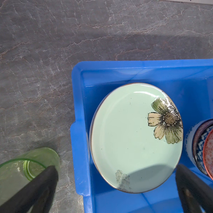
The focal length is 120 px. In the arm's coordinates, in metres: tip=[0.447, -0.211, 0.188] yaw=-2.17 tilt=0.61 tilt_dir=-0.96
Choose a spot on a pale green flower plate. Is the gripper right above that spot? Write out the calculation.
Pale green flower plate: at (133, 140)
Spot straight below the gripper: (96, 143)
Gap right in the image ≈ 0.077 m
Gap up in the image ≈ -0.002 m
Image right, in the arm's axes = (cos(yaw), sin(yaw)) = (cos(-2.17), sin(-2.17)) = (-0.564, -0.826)
Image up, in the arm's axes = (-sin(yaw), cos(yaw)) = (0.826, -0.564)
Move = gap right · image right + gap up · image up = 0.077 · (-0.564, -0.826) + (-0.002) · (0.826, -0.564) = (-0.045, -0.062) m
Target = tip + move = (0.447, -0.211) + (-0.045, -0.062) = (0.402, -0.273) m
Distance to move = √((-0.045)² + (-0.062)²) = 0.077 m
Lined up (within 0.02 m)? 0.077 ≥ 0.02, so no
